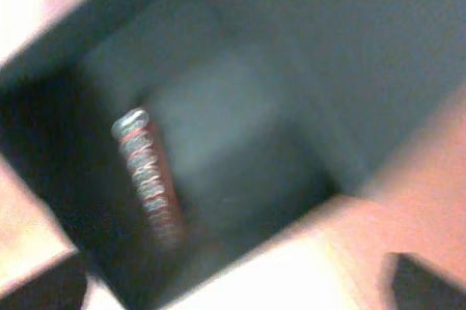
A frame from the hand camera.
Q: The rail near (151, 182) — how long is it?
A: 12.2 cm
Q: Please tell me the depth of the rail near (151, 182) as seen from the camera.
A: 27.0 cm
